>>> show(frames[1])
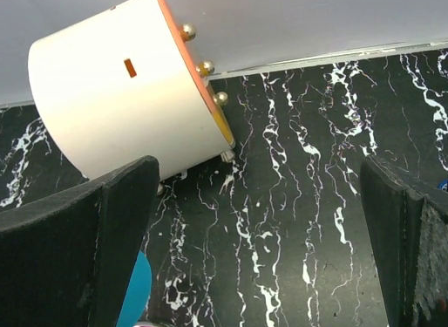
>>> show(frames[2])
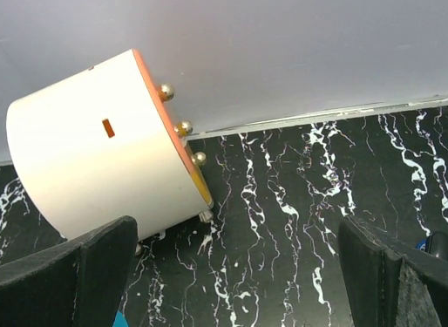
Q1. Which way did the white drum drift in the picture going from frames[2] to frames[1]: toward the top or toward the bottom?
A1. toward the top

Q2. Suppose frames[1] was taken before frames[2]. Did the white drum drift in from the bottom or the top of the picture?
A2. the top

